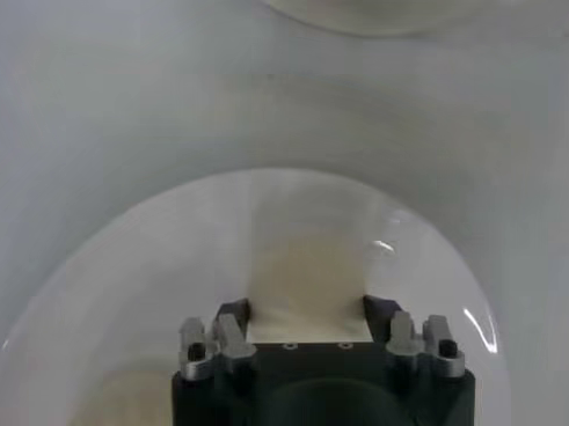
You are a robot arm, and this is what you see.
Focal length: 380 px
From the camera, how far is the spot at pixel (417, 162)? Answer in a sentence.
The distance from the camera to the spot at pixel (417, 162) comes out to 26.4 cm.
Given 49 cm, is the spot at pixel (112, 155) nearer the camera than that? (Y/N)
Y
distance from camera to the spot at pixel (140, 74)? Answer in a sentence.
From the lens, the spot at pixel (140, 74) is about 22.9 cm away.
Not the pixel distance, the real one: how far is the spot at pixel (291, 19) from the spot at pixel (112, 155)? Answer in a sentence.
A string stretched from the spot at pixel (291, 19) to the spot at pixel (112, 155) would measure 14.1 cm.
